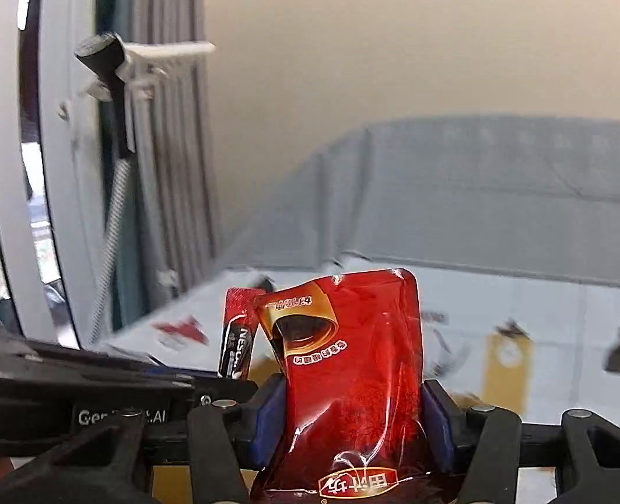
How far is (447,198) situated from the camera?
632 mm

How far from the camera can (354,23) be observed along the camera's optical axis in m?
0.84

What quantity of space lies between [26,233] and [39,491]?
42.05 inches

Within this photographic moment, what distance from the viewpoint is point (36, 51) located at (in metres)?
0.88

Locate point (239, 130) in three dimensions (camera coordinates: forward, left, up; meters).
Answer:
(1.077, 0.183, 0.310)

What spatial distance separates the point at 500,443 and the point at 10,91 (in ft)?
3.74

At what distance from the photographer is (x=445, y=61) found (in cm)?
76.1

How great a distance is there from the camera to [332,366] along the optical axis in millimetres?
139

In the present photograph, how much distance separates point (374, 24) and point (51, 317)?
1014mm

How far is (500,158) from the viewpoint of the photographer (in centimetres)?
61.2

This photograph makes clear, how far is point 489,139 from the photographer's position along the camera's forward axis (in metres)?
0.63

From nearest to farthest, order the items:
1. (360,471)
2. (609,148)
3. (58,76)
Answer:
(360,471)
(609,148)
(58,76)

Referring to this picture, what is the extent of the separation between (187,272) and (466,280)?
0.66 meters

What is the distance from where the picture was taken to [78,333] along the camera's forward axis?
1.10 m

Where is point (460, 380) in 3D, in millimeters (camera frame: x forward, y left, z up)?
(531, -196, -167)

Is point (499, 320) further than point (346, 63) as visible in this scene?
No

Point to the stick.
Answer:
(238, 336)

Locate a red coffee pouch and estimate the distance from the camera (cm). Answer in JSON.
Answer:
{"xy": [353, 360], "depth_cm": 14.0}

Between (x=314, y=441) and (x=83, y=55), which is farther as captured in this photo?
(x=83, y=55)
